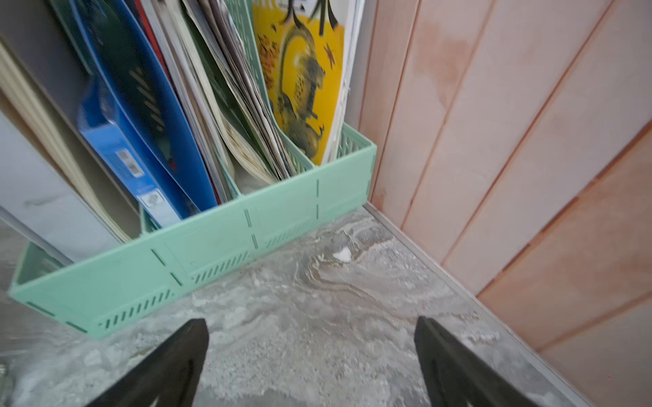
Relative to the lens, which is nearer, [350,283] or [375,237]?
[350,283]

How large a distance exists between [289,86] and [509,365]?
37.8 centimetres

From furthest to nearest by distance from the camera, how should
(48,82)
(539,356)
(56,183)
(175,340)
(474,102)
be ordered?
(539,356), (474,102), (56,183), (48,82), (175,340)

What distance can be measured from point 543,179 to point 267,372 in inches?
10.90

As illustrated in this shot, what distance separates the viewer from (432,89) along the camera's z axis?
238mm

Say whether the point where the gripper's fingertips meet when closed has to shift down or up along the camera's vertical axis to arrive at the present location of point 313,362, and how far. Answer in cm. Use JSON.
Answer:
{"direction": "down", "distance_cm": 8.5}

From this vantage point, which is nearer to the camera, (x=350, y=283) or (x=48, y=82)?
(x=48, y=82)

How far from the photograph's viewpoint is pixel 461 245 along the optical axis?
275mm

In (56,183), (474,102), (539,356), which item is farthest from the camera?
(539,356)

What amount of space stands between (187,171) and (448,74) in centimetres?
27.4

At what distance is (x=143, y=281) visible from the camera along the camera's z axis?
0.204m

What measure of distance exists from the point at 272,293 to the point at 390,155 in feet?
0.751

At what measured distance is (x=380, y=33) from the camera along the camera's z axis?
0.269 m

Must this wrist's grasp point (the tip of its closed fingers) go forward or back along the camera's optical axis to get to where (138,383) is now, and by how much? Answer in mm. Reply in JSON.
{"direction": "back", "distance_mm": 33}

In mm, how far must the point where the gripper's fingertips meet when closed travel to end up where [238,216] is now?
146

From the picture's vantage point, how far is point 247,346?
0.701 feet

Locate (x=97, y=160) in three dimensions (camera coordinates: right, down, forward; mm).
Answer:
(-169, -29, 179)

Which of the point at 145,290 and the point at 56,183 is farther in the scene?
the point at 145,290

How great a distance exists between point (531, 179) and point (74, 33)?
41.5 cm

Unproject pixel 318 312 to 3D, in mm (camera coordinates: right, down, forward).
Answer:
(6, 108, 234)

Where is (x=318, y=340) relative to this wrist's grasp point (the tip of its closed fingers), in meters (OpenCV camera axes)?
(0.004, 0.073, 0.122)

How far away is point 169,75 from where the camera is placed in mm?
171

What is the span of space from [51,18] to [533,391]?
49.9 cm

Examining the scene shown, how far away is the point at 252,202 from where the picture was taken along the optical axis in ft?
0.710

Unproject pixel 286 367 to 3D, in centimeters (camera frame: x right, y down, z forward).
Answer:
(-2.4, 13.9, 20.2)

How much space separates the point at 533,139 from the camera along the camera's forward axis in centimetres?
18.1

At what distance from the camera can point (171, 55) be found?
165 millimetres
